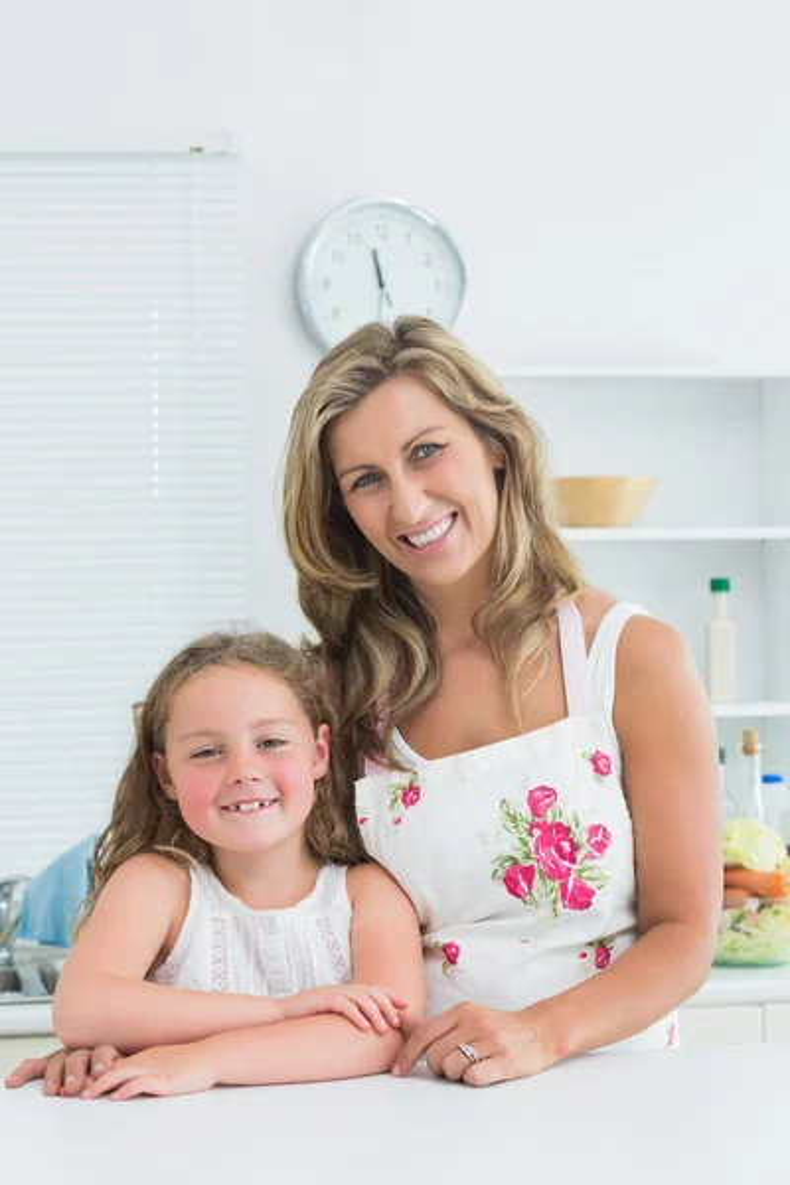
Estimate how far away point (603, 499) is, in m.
3.164
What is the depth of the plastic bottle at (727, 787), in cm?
314.6
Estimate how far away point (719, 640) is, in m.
3.229
